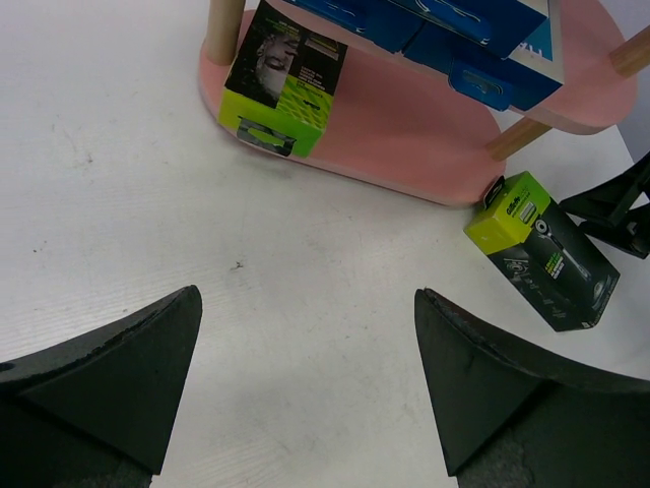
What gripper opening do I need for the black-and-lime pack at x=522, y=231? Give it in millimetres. The estimated width of the black-and-lime pack at x=522, y=231 is 105 mm.
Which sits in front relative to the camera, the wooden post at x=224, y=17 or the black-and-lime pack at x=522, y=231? The wooden post at x=224, y=17 and the black-and-lime pack at x=522, y=231 differ in depth, and the closer of them is the wooden post.
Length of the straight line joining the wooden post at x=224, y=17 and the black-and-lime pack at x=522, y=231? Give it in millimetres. In the real scene, the wooden post at x=224, y=17 and the black-and-lime pack at x=522, y=231 are separated by 384 mm, point to point.
